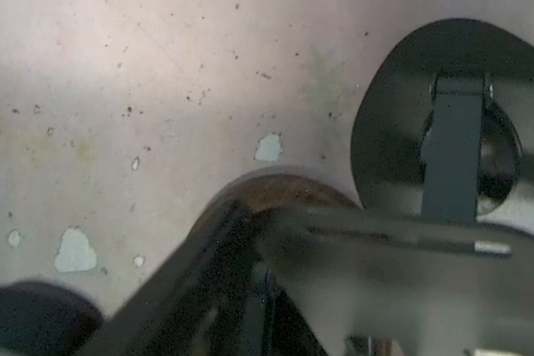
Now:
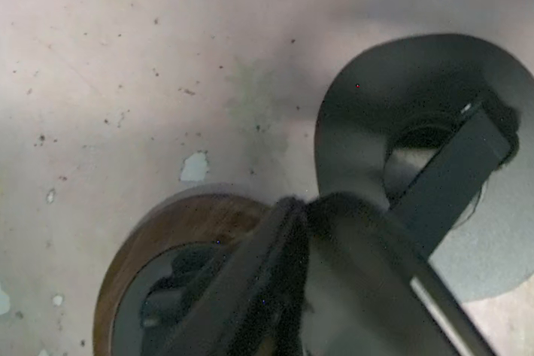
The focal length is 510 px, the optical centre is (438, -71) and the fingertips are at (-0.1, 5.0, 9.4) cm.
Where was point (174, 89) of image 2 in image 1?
[252, 72]
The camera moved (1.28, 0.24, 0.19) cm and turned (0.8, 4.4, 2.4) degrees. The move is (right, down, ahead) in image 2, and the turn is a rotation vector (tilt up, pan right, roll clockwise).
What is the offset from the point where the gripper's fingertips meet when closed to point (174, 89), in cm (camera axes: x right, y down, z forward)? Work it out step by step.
Match in image 1: (252, 72)
Lens distortion: small
With the camera's turn undone = (252, 72) rotated by (-0.8, -4.4, -2.4) degrees = (212, 93)
Shift in x = 212 - 174 = 38 px
Pixels from centre = 212 - 438 = -226 px
Depth = (focal length × move right - pixels from centre × move ahead) / shift = (510 × 1.28 - (-226) × 0.19) / 38 = (652.8 - (-42.94)) / 38 = 695.74 / 38 = 18.3 cm
Right of the camera ≈ -9.5 cm
Down from the camera ≈ 5.4 cm
From the fingertips = (right, down, depth) - fingertips = (-9.5, 5.4, 18.3) - (-0.1, 5.0, 9.4) = (-9.4, 0.4, 8.9) cm
Between the fingers? no
